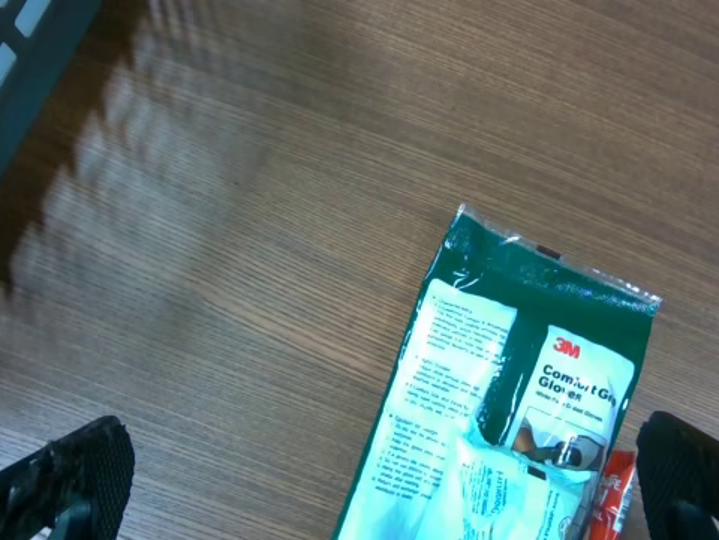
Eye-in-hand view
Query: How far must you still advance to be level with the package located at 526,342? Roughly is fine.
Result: 15 cm.
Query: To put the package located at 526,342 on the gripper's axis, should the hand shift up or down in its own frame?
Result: Down.
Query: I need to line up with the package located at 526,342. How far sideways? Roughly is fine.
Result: Right by 8 cm.
